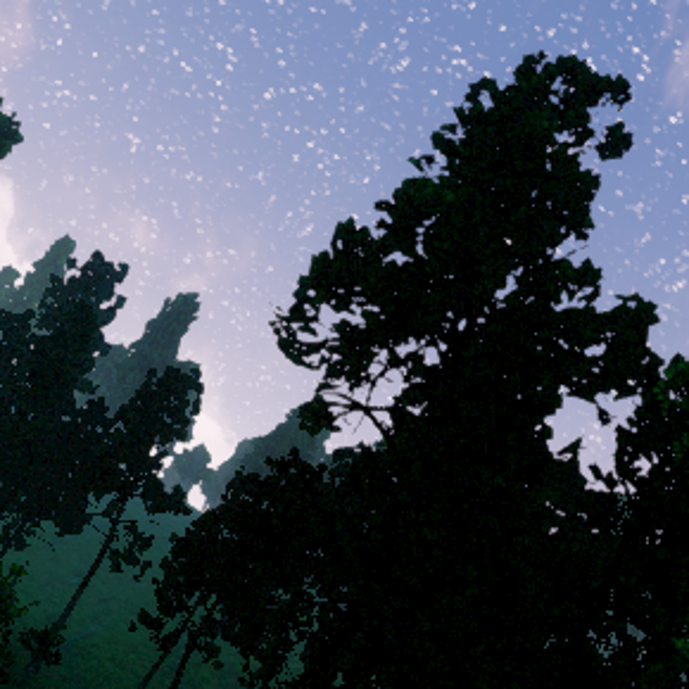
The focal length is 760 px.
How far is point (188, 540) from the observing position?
50.7 meters

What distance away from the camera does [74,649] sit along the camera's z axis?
240 feet

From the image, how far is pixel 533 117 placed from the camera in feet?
146

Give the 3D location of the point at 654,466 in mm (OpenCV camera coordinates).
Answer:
(11696, 4745, 29974)

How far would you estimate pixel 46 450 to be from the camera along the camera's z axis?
225 feet

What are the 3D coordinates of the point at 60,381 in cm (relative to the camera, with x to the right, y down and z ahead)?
(-2794, 368, 7211)

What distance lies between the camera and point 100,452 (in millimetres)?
68267

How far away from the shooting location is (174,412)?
7140 cm

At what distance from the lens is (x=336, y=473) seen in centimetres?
6903

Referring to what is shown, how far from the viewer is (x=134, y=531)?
2614 inches

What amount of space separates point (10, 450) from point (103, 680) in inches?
926

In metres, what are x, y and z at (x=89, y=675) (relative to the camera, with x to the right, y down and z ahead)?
(-24.16, 31.23, 68.44)

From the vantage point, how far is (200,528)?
63.7m
